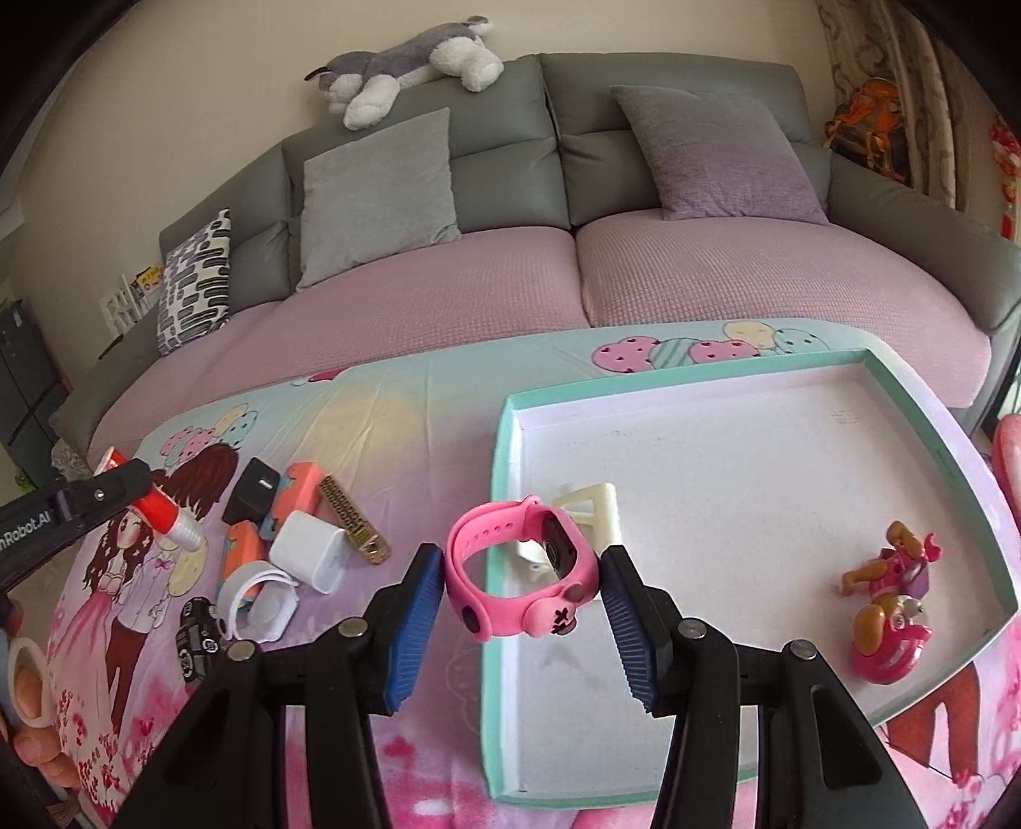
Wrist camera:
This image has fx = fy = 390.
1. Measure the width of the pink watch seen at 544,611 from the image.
4.5 cm
